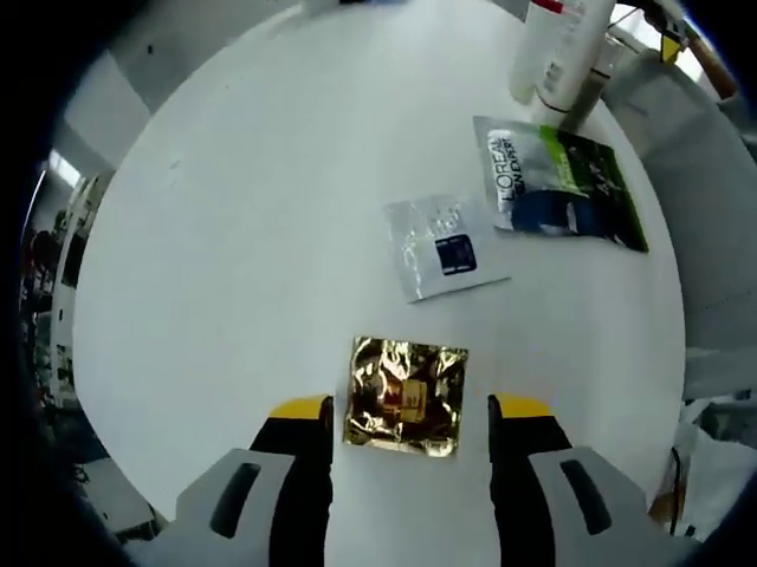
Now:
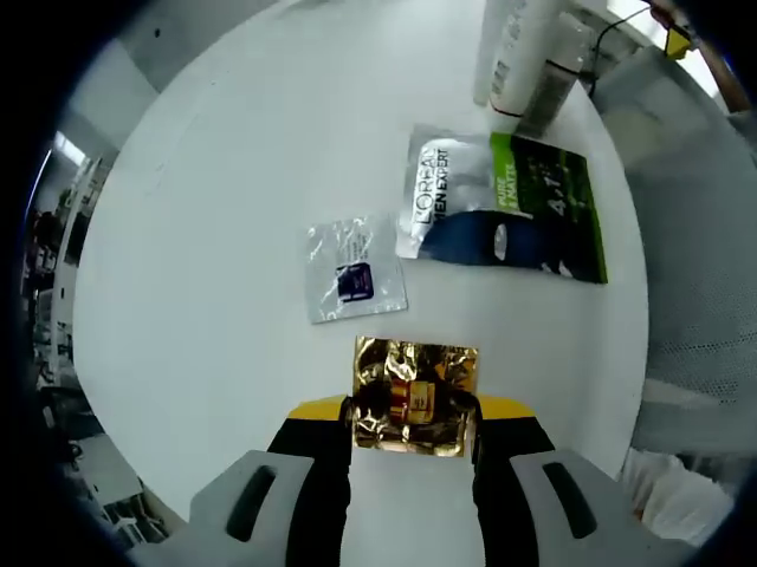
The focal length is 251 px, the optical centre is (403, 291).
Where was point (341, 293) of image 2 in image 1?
[444, 266]
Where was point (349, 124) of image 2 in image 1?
[409, 112]
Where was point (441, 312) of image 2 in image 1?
[537, 280]
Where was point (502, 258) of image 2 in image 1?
[574, 230]
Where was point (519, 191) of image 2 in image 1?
[574, 176]
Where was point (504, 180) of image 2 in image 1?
[561, 165]
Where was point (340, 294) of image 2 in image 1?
[443, 267]
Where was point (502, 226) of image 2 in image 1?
[570, 203]
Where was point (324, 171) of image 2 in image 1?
[396, 152]
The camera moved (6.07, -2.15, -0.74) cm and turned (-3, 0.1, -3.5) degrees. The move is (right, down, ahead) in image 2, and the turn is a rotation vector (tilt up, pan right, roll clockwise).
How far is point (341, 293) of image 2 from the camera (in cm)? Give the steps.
Match in image 1: (444, 266)
Lens distortion: small
Without the rotation = (444, 266) rotated by (3, -0.1, 3.5) degrees = (446, 255)
Shift in x = 446 - 341 = 105 px
Pixels from centre = 446 - 403 = 43 px
Depth = (focal length · move right - pixels from centre · move ahead) / shift = (251 · 6.07 - 43 · (-0.74)) / 105 = (1523.57 - (-31.82)) / 105 = 1555.39 / 105 = 14.8 cm
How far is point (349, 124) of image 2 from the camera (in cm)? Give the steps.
Match in image 1: (409, 112)
Lens distortion: too large to triangulate
Estimated depth ≈ 17.6 cm
